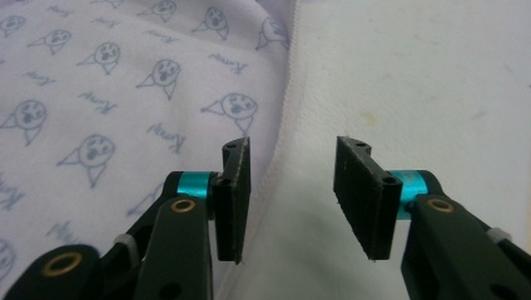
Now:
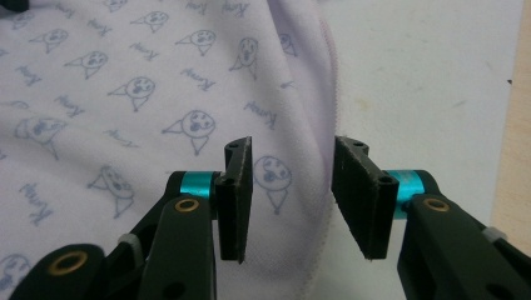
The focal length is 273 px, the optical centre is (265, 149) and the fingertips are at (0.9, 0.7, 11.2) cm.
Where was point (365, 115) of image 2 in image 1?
[372, 131]
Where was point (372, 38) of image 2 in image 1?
[377, 40]
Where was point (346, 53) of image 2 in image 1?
[348, 58]
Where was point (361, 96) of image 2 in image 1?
[367, 108]
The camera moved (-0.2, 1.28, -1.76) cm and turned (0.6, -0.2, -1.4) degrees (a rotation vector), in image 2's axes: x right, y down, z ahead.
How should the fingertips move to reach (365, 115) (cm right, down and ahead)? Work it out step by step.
Match in image 1: (372, 131)
Lens distortion: small
With the camera's turn undone = (372, 131) rotated by (-0.6, 0.2, 1.4) degrees = (373, 136)
Parallax in y = 136 - 115 = 21 px
Pixels from centre = 136 - 149 = -13 px
Depth = (focal length * move down - pixels from centre * move ahead) / parallax = (273 * 1.28 - (-13) * (-1.76)) / 21 = (349.44 - 22.88) / 21 = 326.56 / 21 = 15.6 cm
Right of the camera = (x - centre x) * depth / focal length = (365 - 265) * 15.6 / 273 = 5.7 cm
Down from the camera = (y - centre y) * depth / focal length = (115 - 149) * 15.6 / 273 = -1.9 cm
Offset = (right, down, depth) - fingertips = (5.7, -1.9, 15.6) - (0.9, 0.7, 11.2) = (4.8, -2.6, 4.4) cm
Would closing now pinch that exact spot? no
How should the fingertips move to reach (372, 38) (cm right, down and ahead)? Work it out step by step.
Match in image 1: (377, 40)
Lens distortion: small
With the camera's turn undone = (377, 40) rotated by (-0.6, 0.2, 1.4) degrees = (380, 46)
Parallax in x = 380 - 372 = 8 px, too small to triangulate
Depth by eye ~ 19.0 cm
Right of the camera = (x - centre x) * depth / focal length = (372 - 265) * 19.0 / 273 = 7.4 cm
Down from the camera = (y - centre y) * depth / focal length = (38 - 149) * 19.0 / 273 = -7.7 cm
Offset = (right, down, depth) - fingertips = (7.4, -7.7, 19.0) - (0.9, 0.7, 11.2) = (6.5, -8.4, 7.8) cm
Would closing now pinch that exact spot? no
